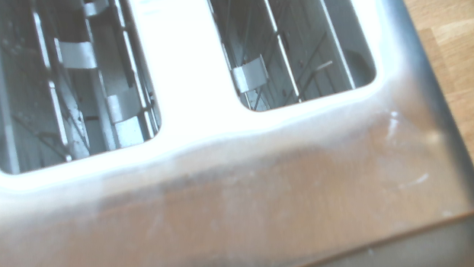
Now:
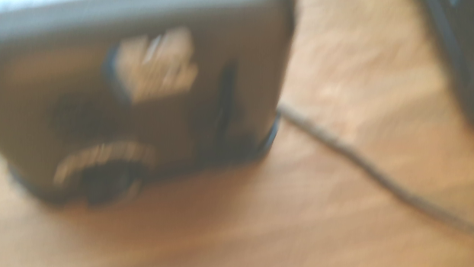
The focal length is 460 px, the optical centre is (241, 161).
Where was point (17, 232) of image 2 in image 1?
out of view
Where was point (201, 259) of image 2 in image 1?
out of view
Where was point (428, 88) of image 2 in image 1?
out of view
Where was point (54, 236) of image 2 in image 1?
out of view
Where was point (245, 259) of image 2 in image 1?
out of view
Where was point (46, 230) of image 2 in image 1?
out of view
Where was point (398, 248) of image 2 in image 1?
out of view
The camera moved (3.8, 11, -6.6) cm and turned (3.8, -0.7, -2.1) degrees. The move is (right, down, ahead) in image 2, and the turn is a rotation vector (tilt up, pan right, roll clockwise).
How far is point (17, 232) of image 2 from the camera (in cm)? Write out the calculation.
In image 1: out of view, so can't triangulate
Depth ≈ 29.6 cm
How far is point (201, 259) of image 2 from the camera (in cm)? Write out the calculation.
In image 1: out of view, so can't triangulate
Depth ≈ 30.6 cm
